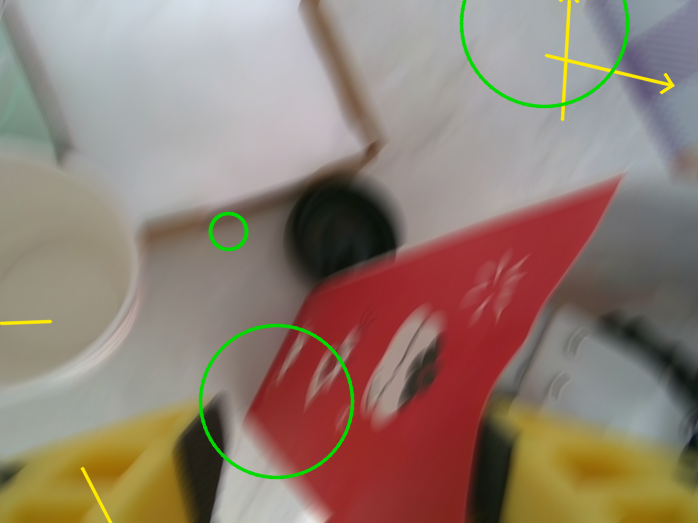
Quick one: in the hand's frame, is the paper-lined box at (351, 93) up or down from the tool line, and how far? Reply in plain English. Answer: A correction of 4.5 cm up.
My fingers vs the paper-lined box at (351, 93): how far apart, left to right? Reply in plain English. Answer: My estimate is 0.7 cm right.
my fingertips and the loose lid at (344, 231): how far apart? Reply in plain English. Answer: Around 26.4 cm to the loose lid at (344, 231).
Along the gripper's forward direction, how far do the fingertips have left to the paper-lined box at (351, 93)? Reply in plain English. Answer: Something like 29.5 cm.
